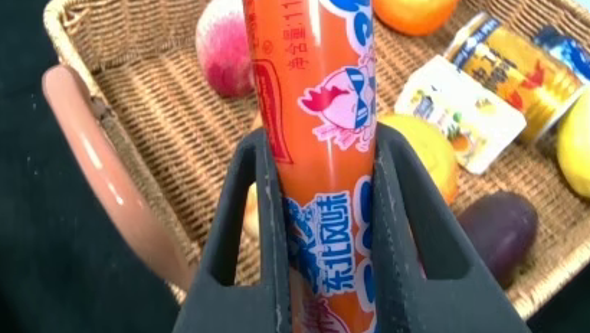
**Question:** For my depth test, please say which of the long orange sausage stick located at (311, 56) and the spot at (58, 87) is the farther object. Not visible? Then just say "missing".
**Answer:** the spot at (58, 87)

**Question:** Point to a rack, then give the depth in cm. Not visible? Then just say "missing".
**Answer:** missing

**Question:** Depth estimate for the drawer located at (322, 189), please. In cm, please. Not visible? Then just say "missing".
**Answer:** missing

